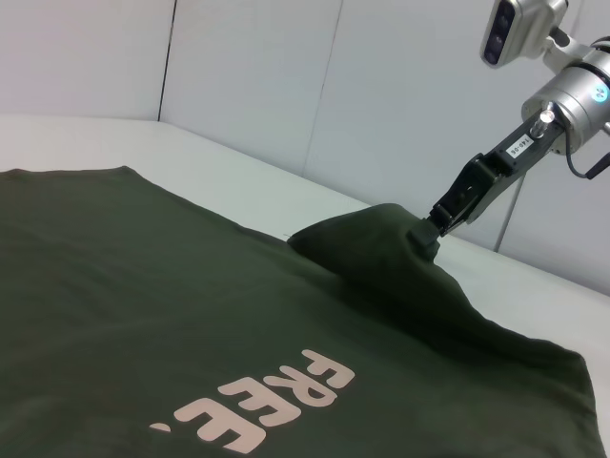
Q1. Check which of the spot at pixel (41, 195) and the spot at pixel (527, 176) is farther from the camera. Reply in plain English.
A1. Of the pair the spot at pixel (41, 195) and the spot at pixel (527, 176), the one farther out is the spot at pixel (527, 176).

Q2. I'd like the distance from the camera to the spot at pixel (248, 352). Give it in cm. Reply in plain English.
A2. The photo places the spot at pixel (248, 352) at a depth of 43.1 centimeters.

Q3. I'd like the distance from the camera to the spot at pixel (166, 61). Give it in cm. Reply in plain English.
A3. The spot at pixel (166, 61) sits 114.1 centimeters from the camera.

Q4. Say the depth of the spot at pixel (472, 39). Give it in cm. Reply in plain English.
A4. Relative to the camera, the spot at pixel (472, 39) sits at a depth of 82.5 centimeters.

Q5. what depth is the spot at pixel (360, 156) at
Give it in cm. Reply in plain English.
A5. From the lens, the spot at pixel (360, 156) is about 94.6 centimeters away.

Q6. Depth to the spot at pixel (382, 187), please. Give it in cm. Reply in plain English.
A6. From the viewpoint of this photo, the spot at pixel (382, 187) is 93.2 centimeters away.

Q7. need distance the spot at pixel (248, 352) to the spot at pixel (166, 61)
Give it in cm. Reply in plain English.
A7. From the spot at pixel (248, 352) to the spot at pixel (166, 61) it is 85.5 centimeters.

